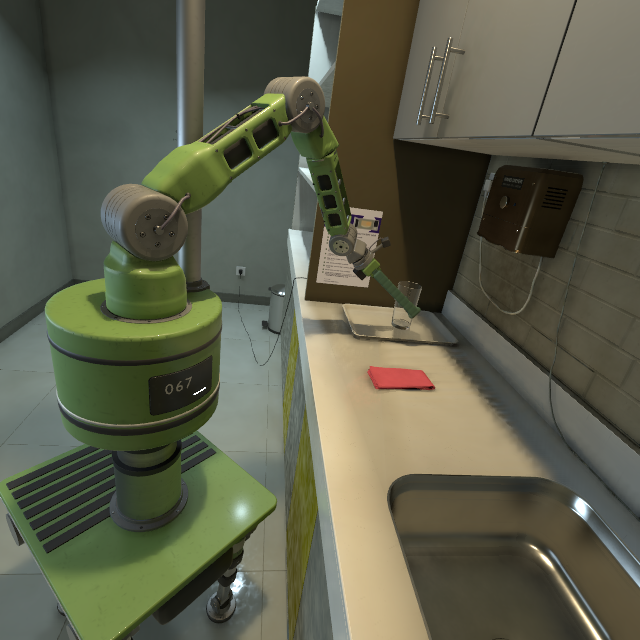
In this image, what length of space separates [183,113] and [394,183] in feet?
2.703

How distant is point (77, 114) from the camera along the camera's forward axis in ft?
9.794

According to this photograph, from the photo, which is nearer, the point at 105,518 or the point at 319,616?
the point at 319,616

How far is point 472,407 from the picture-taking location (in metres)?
1.019

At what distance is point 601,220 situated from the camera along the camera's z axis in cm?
91.2

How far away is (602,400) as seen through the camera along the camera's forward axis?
870 millimetres

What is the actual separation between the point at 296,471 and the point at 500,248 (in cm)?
101.8

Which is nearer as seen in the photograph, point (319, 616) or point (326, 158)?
point (319, 616)

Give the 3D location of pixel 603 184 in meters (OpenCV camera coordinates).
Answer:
(0.664, -0.317, 0.915)

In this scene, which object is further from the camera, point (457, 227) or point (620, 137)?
point (457, 227)

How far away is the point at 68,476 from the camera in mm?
1108

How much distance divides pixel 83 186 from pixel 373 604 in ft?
11.962

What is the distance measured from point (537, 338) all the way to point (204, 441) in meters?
1.075

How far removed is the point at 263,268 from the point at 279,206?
58.4 centimetres

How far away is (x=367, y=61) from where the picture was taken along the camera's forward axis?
1.236 m

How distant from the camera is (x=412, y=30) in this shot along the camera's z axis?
1.215 meters

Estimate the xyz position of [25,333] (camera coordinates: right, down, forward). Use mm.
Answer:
(-2053, 94, 2724)

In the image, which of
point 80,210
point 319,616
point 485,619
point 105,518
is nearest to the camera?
point 485,619

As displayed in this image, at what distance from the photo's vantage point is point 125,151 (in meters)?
3.122

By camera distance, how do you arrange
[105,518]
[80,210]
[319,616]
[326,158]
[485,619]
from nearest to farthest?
1. [485,619]
2. [319,616]
3. [326,158]
4. [105,518]
5. [80,210]

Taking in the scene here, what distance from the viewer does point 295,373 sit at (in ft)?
5.416

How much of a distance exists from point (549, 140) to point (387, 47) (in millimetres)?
843

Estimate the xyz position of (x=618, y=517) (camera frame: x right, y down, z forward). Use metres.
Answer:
(0.568, 0.376, 0.743)
